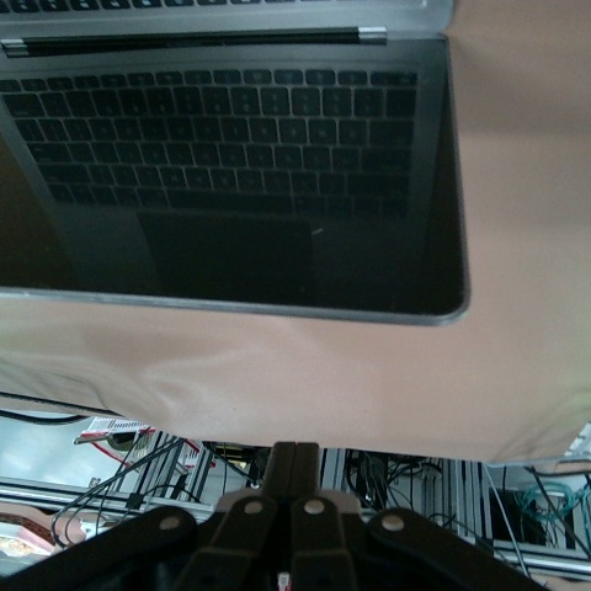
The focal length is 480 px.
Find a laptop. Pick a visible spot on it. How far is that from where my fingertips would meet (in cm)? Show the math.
Where the fingertips would meet: pixel (297, 470), depth ~ 16.4 cm
Laptop: pixel (223, 154), depth ~ 18.7 cm
Ahead = object depth - fingertip depth = 18.7 - 16.4 = 2.3 cm
Right of the fingertips ~ -3.1 cm
Down from the fingertips ~ -11.6 cm
Distance = sqrt(ahead**2 + right**2 + down**2) = sqrt(2.3**2 + (-3.1)**2 + (-11.6)**2) = 12.2 cm
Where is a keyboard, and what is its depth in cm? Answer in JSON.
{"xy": [308, 142], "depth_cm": 18.8}
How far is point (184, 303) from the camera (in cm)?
13.2
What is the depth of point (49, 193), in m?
0.18
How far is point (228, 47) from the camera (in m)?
0.27
